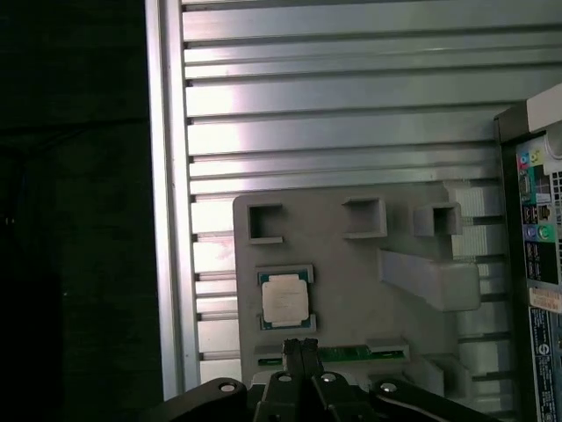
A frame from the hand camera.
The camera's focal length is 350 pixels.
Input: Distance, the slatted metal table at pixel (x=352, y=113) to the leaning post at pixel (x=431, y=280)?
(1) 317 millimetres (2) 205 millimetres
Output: (2)
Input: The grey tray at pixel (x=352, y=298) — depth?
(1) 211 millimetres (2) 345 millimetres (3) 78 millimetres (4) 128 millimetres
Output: (2)
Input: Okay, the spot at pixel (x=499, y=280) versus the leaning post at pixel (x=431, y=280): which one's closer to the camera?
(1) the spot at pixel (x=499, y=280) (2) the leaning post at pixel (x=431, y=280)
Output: (2)
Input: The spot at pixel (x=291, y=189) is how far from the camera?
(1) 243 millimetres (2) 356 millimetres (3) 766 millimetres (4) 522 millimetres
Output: (2)
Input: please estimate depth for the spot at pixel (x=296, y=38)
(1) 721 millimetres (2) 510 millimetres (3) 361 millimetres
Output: (3)
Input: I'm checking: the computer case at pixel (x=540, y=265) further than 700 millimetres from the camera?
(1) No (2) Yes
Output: (1)
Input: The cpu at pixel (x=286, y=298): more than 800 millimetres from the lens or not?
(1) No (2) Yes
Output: (1)
